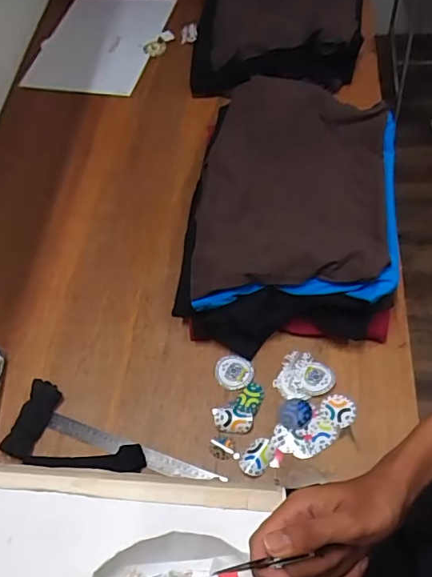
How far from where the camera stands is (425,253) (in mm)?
1843

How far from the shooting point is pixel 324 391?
748 millimetres

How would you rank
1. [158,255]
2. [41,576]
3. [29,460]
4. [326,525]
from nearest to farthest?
[326,525] < [41,576] < [29,460] < [158,255]

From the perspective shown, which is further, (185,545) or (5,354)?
(5,354)

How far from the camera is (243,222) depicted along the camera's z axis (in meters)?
0.878

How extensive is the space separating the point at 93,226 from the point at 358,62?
751 millimetres

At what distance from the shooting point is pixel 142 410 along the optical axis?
0.767 meters

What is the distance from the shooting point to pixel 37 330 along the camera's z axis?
0.886 meters

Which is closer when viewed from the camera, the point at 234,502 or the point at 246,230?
the point at 234,502

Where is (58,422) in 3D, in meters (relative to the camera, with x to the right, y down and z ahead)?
(-0.253, 0.218, 0.768)

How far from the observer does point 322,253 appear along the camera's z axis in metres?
0.796

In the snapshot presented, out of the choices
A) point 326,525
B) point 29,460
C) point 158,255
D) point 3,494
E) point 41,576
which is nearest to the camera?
point 326,525

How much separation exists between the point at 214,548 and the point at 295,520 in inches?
7.75

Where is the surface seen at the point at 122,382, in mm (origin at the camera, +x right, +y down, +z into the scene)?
(-156, 159, 802)

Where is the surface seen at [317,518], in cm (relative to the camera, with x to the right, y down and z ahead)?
(7.4, 16.7, 32.9)

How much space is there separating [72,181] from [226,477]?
743 mm

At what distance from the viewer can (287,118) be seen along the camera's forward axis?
105.8 cm

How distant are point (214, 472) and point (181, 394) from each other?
14.1cm

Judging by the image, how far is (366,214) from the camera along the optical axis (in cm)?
91.0

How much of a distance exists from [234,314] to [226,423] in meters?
0.180

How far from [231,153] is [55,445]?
638mm

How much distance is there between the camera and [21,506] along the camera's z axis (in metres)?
0.525

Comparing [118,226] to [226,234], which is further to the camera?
[118,226]
